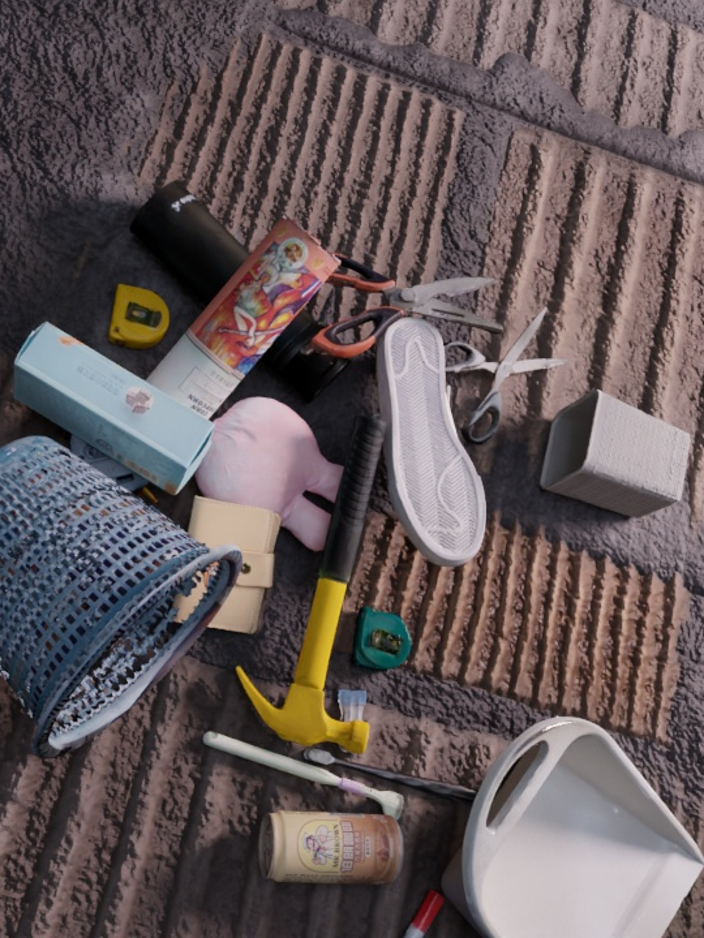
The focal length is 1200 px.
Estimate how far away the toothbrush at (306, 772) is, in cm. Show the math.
Opposite edges: (205, 732), (403, 809)
True span across the view ≈ 18.9 cm
Span in the image = sqrt((403 - 205)^2 + (809 - 732)^2) = 212 px
Distance = focal length * true span / span in the image = 1200 * 18.9 / 212 = 107.0 cm
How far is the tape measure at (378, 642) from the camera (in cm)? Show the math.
Opposite edges: (381, 611), (381, 670)
True span across the view ≈ 5.5 cm
Span in the image = 670 - 611 = 59 px
Distance = focal length * true span / span in the image = 1200 * 5.5 / 59 = 111.9 cm
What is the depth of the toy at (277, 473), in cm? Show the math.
Opposite edges: (211, 433), (336, 497)
True span across the view ≈ 13.1 cm
Span in the image = sqrt((336 - 211)^2 + (497 - 433)^2) = 140 px
Distance = focal length * true span / span in the image = 1200 * 13.1 / 140 = 112.3 cm
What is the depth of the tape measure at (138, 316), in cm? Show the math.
Opposite edges: (137, 286), (137, 349)
True span across the view ≈ 6.0 cm
Span in the image = 349 - 286 = 63 px
Distance = focal length * true span / span in the image = 1200 * 6.0 / 63 = 114.3 cm
